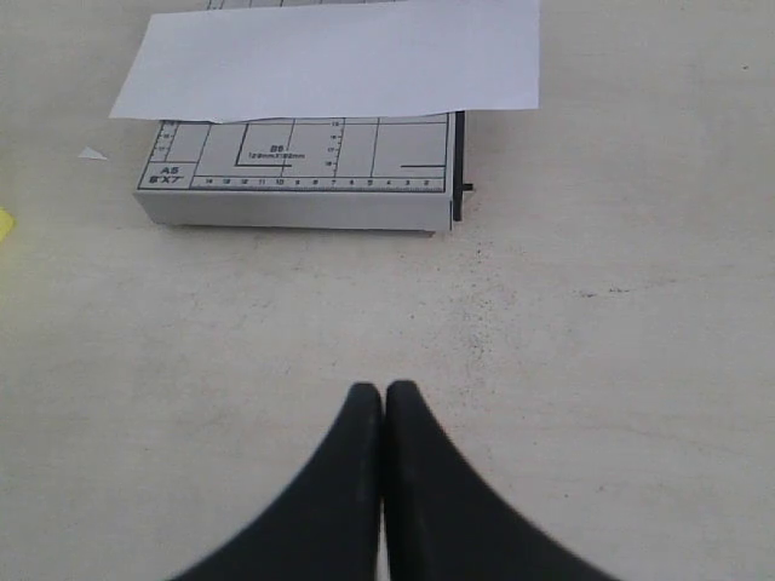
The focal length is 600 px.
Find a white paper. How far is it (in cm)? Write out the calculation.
Position in the image: (415, 57)
Edges: (132, 67), (538, 53)
Apparent size = √((538 - 132)² + (67 - 53)²) = 406 px
True size ≈ 25.8 cm
Depth = focal length × true size / apparent size = 600 × 25.8 / 406 = 38.1 cm
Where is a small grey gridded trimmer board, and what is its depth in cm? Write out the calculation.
Position in the image: (385, 172)
Edges: (299, 119), (299, 226)
Apparent size = 226 - 119 = 107 px
True size ≈ 6.3 cm
Depth = focal length × true size / apparent size = 600 × 6.3 / 107 = 35.3 cm
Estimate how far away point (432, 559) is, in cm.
6.2
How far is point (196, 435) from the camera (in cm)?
29.5
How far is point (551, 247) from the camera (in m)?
0.330
